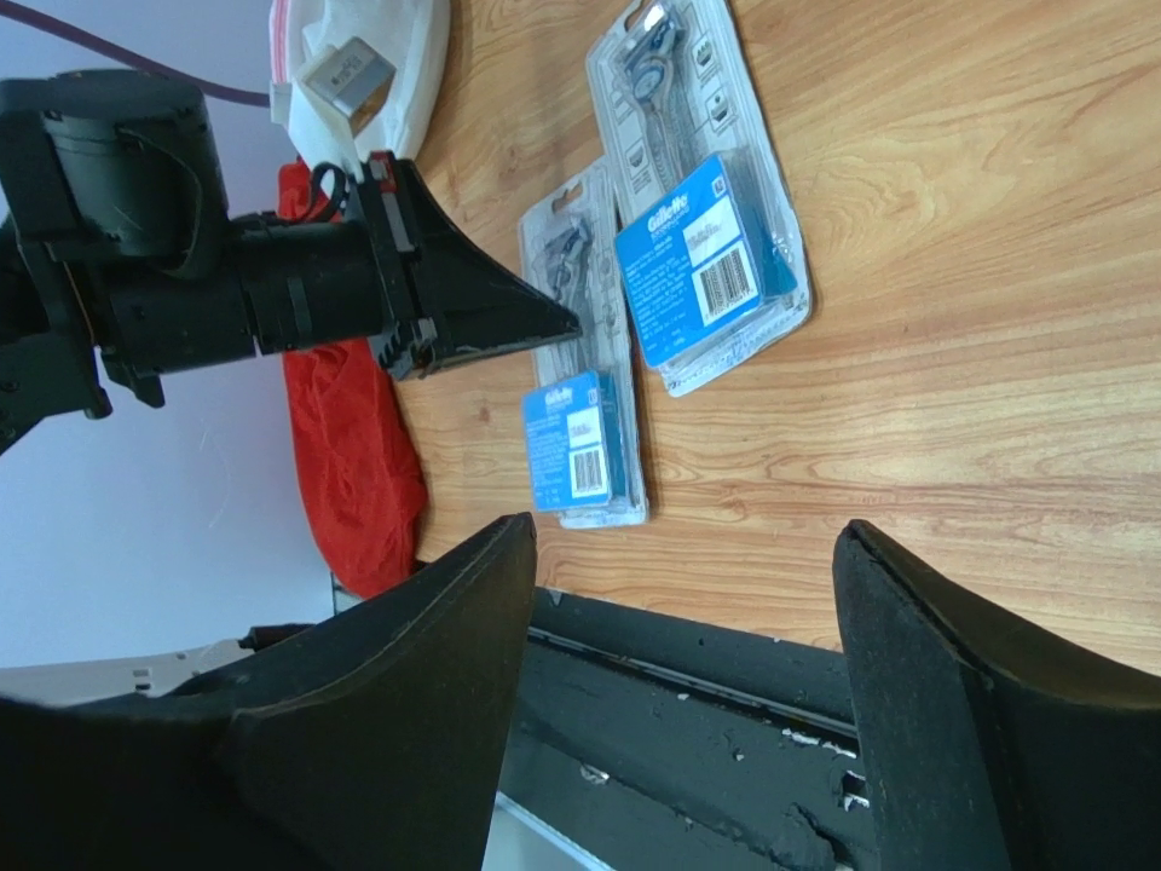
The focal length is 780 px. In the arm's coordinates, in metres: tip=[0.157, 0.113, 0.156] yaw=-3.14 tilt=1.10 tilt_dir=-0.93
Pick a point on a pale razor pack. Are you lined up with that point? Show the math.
Pale razor pack: at (711, 252)
Spot straight below the gripper: (1045, 459)
Error right in the picture ≈ -0.135 m
Error up in the picture ≈ 0.079 m
Picture right, in the arm's axes = (cos(yaw), sin(yaw)) = (cos(-3.14), sin(-3.14)) = (-1.000, -0.002)
Picture up, in the arm's axes = (-sin(yaw), cos(yaw)) = (0.002, -1.000)
Move = error right × picture right + error up × picture up = -0.135 × (-1.000, -0.002) + 0.079 × (0.002, -1.000) = (0.135, -0.079) m
Goal = tip + move = (0.157, 0.113) + (0.135, -0.079) = (0.292, 0.034) m
Distance to move = √(0.135² + (-0.079)²) = 0.156 m
Lined up (within 0.02 m)? 0.156 ≥ 0.02, so no
